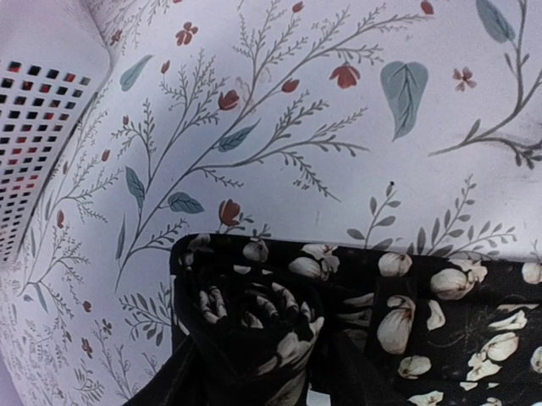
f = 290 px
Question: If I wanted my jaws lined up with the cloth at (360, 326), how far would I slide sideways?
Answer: right: 1.3 inches

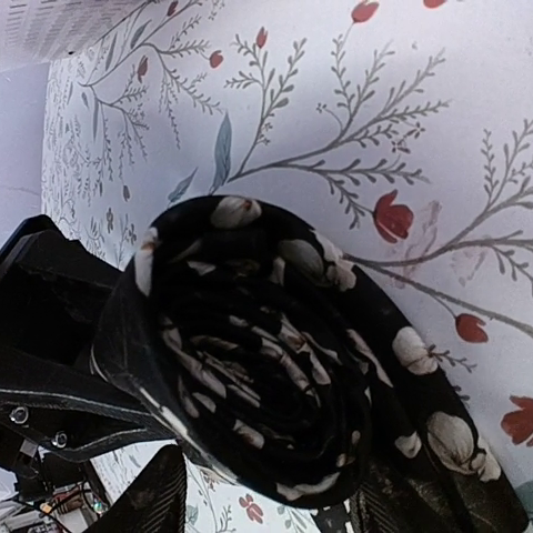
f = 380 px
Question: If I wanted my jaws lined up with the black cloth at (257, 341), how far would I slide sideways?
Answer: left: 0.1 inches

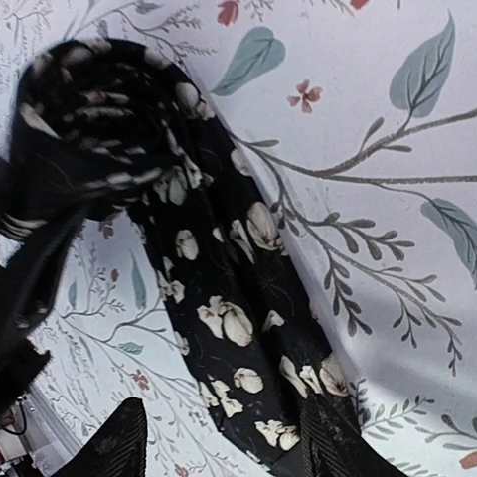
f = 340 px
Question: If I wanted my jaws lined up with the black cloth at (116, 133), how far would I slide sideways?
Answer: left: 1.6 inches

